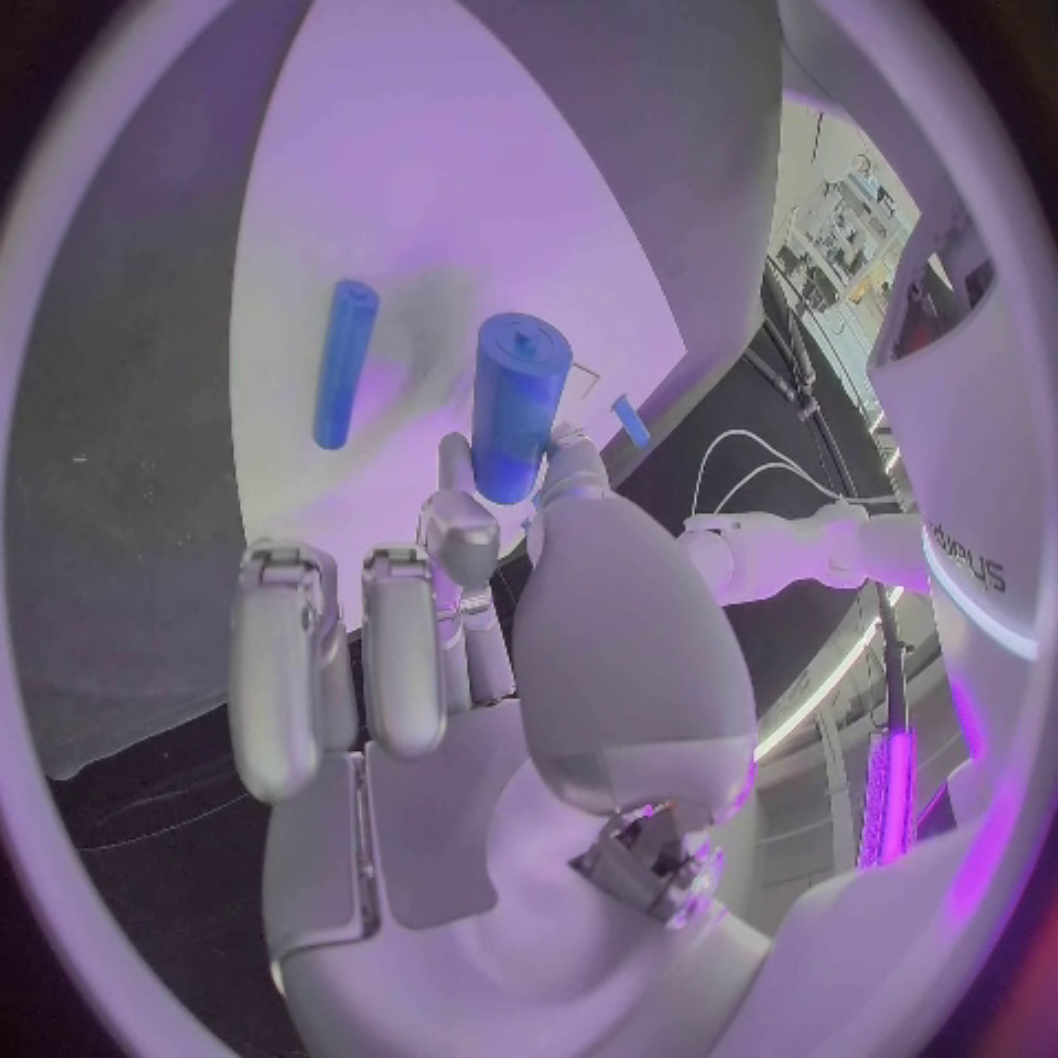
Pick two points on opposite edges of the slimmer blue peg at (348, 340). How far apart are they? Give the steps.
True span ≈ 4.9 cm
Edges: (328, 449), (359, 282)
Span in the image = √((359 - 328)² + (449 - 282)²) = 170 px
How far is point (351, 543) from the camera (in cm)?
18.1
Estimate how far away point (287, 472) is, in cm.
10.9
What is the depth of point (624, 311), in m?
0.177
